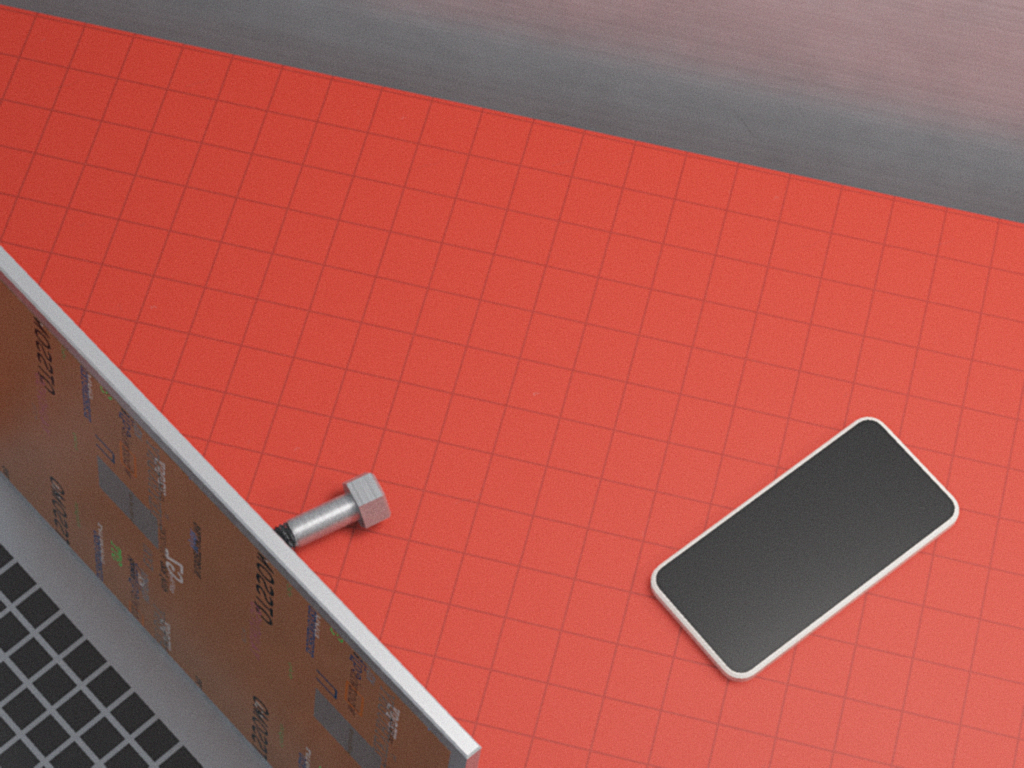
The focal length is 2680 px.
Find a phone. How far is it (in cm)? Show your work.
Pixel: (803, 548)
Opposite edges: (689, 634), (917, 460)
Apparent size = √((917 − 689)² + (634 − 460)²) = 287 px
True size ≈ 15.5 cm
Distance from the camera = focal length × true size ÷ apparent size = 2680 × 15.5 ÷ 287 = 144.7 cm
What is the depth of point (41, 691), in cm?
132.8
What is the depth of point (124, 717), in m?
1.32
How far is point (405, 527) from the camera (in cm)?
138.4
